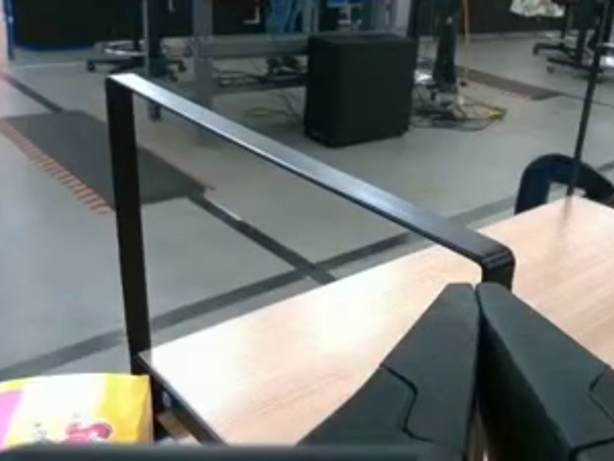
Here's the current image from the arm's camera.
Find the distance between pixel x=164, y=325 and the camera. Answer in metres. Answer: 2.090 m
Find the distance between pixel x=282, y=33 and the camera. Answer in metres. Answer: 4.449 m
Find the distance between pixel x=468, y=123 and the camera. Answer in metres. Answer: 4.347 m
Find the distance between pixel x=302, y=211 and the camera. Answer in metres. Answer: 2.985 m
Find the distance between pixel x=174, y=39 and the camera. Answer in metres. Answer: 4.360 m
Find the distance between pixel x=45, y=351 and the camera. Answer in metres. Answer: 1.938 m
